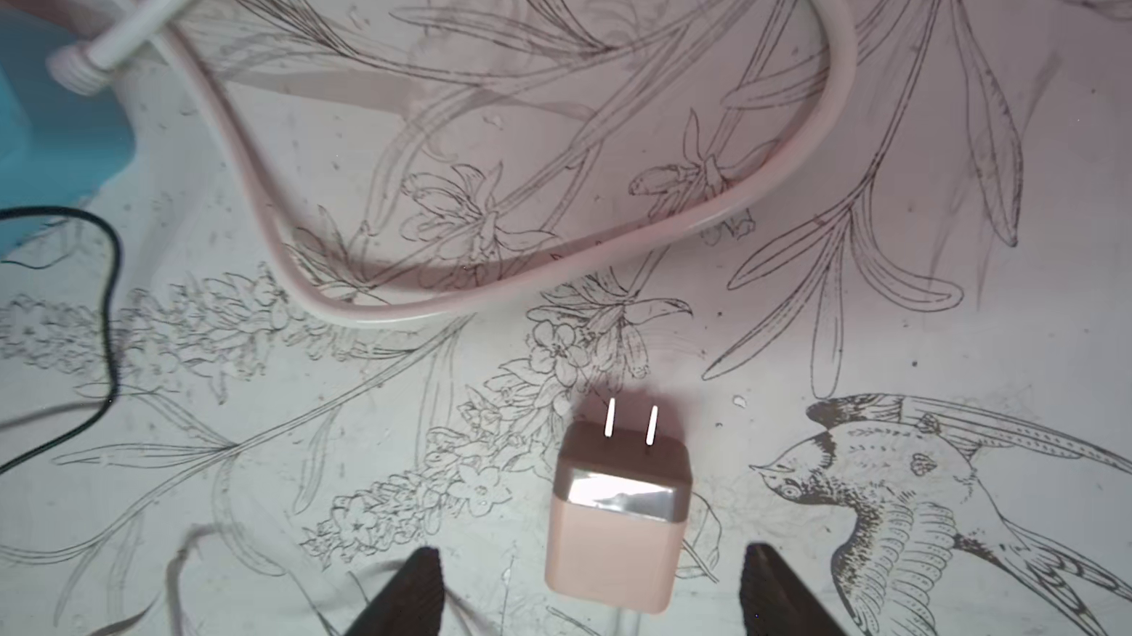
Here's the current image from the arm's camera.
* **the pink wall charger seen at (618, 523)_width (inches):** 1.6
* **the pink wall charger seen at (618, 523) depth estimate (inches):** 5.7
